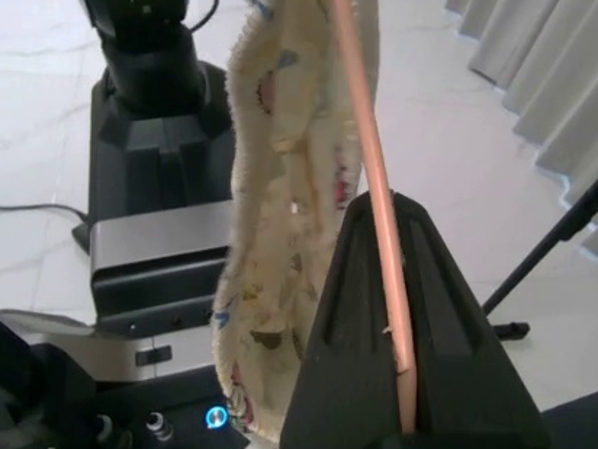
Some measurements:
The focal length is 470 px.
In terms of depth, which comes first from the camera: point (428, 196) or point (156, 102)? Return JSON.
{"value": "point (156, 102)"}

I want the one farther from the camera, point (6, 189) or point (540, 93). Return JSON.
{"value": "point (540, 93)"}

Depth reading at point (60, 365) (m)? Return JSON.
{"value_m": 0.26}

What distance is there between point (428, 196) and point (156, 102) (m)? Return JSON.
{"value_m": 1.12}

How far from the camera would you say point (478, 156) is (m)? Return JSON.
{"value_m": 1.59}

